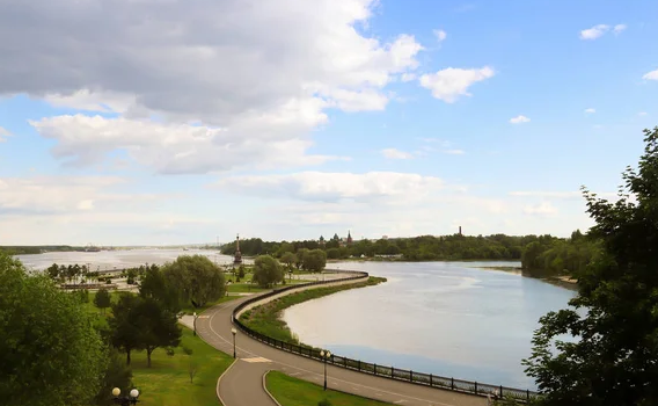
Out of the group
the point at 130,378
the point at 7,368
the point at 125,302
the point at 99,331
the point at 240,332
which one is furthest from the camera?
the point at 240,332

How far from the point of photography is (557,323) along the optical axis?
14.5m

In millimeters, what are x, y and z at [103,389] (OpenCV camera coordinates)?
(-10293, 8495, 23723)

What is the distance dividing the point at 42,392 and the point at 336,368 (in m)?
22.0

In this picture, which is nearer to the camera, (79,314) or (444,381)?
(79,314)

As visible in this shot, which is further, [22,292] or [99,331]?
[99,331]

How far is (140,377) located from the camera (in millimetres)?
33144

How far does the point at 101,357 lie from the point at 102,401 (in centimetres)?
326

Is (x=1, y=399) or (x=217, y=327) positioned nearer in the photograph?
(x=1, y=399)

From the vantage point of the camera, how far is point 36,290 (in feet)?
66.5

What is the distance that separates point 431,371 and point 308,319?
3091cm

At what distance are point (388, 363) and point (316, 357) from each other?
7.18 m

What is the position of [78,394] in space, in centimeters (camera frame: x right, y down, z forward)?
(-1002, 766, 2073)

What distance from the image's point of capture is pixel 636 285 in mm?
12802

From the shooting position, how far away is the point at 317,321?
6839cm

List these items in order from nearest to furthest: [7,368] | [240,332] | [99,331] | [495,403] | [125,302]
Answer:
[495,403] → [7,368] → [99,331] → [125,302] → [240,332]

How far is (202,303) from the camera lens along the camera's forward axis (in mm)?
72046

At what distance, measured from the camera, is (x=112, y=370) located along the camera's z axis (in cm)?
2435

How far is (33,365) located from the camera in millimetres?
18371

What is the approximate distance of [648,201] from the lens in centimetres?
1243

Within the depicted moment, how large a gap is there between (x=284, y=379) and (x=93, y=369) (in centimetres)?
1529

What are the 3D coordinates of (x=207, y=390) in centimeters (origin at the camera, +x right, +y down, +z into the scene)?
(-714, 1102, 3068)

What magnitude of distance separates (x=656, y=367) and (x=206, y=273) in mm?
64516
